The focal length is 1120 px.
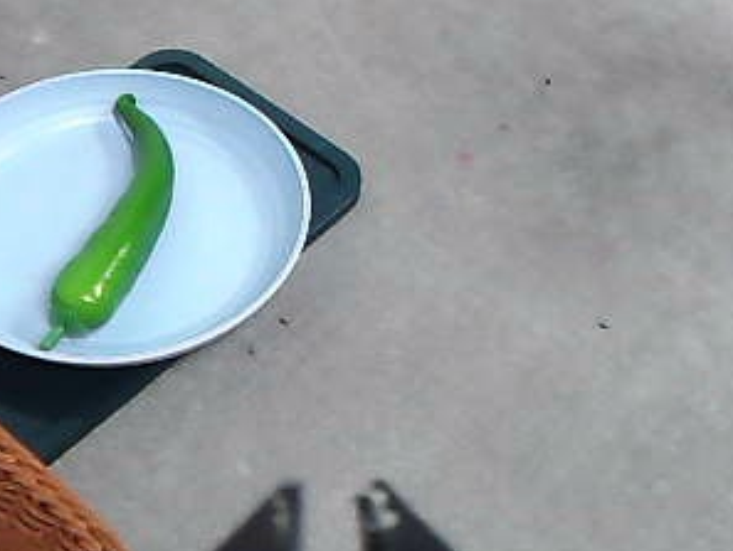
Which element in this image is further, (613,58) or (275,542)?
(613,58)

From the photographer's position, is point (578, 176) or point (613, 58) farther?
point (613, 58)

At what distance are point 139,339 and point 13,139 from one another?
0.151 metres

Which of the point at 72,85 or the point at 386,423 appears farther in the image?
the point at 72,85

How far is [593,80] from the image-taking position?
690mm

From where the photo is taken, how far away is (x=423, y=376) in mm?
543

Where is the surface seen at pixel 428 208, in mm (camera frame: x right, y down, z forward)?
(34, -36, 613)

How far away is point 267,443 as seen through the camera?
0.512 m

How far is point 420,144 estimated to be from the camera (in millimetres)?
643

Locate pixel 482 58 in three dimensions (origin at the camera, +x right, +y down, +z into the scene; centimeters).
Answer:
(7.1, -13.4, 69.3)

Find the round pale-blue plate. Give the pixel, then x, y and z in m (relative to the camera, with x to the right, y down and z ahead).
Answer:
(245, 171), at (-0.066, -0.057, 0.611)

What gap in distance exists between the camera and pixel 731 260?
0.611 m

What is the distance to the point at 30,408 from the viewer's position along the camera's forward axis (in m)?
0.509

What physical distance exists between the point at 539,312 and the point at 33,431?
0.255 meters

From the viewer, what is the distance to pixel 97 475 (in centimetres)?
49.4

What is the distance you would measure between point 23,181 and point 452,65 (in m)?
0.265

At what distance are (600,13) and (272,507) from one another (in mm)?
653

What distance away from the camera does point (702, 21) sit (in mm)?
735
